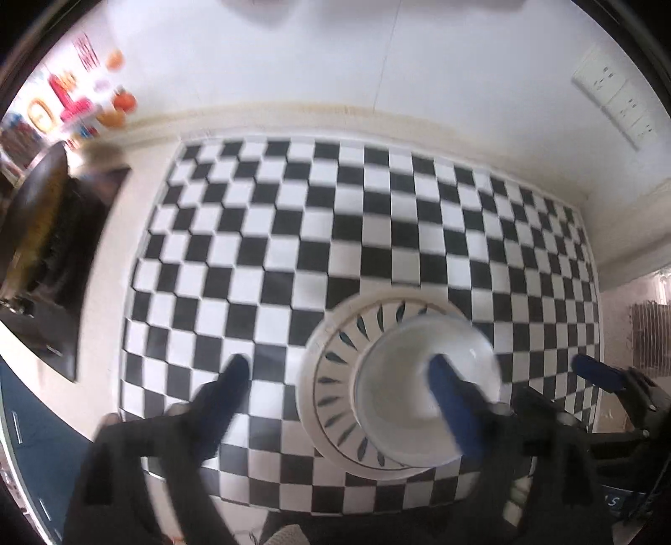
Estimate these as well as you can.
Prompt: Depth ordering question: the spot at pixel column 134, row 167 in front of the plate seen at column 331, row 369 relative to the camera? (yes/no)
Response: No

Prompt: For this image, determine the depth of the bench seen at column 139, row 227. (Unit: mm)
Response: Close to 272 mm.

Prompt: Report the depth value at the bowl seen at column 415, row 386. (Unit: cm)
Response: Somewhere near 15.8 cm.

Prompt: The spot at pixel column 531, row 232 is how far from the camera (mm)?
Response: I'd say 330 mm.

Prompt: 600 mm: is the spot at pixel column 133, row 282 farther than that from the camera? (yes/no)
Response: No

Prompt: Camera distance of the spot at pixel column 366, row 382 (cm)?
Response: 15.3 cm.

